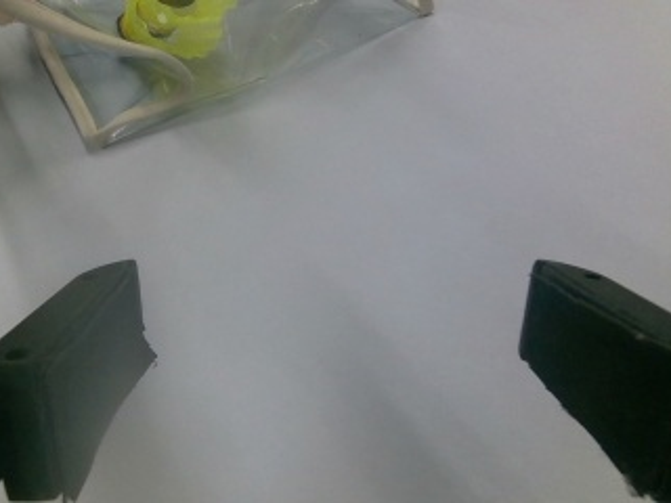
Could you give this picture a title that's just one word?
Reaching
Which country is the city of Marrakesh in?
Morocco
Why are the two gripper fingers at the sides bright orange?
The gripper fingers aren't orange; they're dark, nearly black.
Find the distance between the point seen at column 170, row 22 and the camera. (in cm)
26.8 cm
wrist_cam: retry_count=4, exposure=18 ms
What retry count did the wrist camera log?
4 retries
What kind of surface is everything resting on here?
A plain, whitish surface
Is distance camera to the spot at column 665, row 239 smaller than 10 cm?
no
